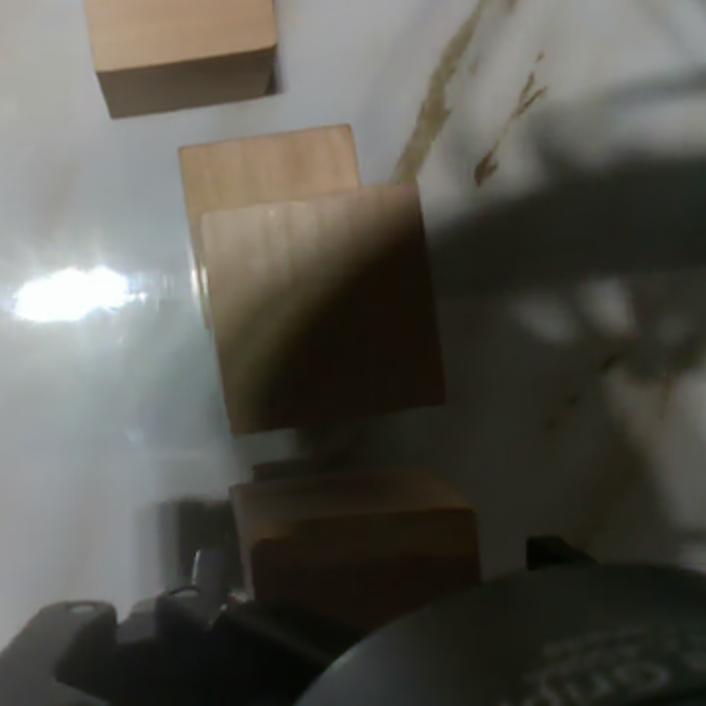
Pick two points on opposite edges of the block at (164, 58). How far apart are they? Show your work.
True span ≈ 5.0 cm
Edges: (95, 58), (275, 58)
Span in pixels = 275 - 95 = 180 px
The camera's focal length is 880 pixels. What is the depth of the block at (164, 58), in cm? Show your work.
Distance from the camera = focal length × true span / span in pixels = 880 × 5.0 / 180 = 24.4 cm
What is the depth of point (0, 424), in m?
0.28
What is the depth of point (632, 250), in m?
0.29
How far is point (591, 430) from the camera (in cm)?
29.4
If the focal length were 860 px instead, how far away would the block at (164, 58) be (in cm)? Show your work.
Distance from the camera = focal length × true span / span in pixels = 860 × 5.0 / 180 = 23.9 cm
